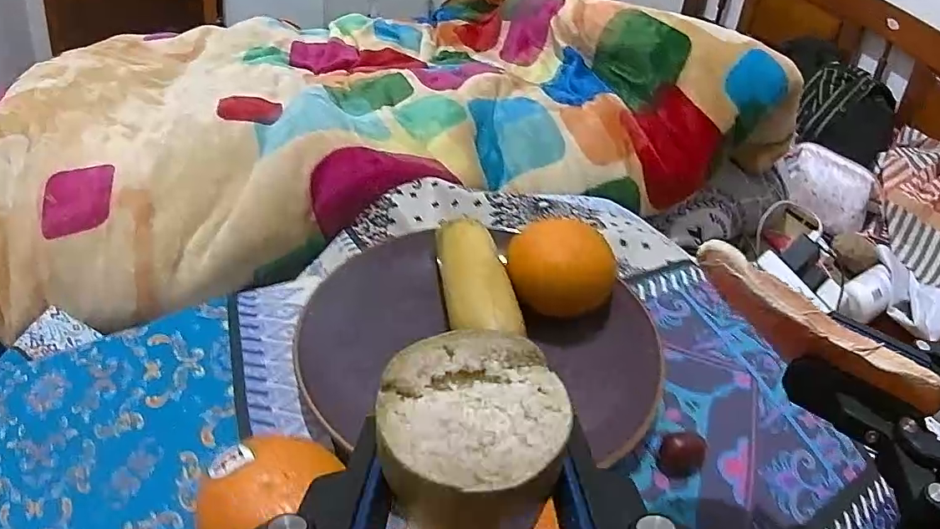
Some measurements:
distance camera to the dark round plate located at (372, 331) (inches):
11
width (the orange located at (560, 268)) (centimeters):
6
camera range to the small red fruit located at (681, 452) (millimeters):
230
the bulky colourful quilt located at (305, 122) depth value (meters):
0.48
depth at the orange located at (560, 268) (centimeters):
28
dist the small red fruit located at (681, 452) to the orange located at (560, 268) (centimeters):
12
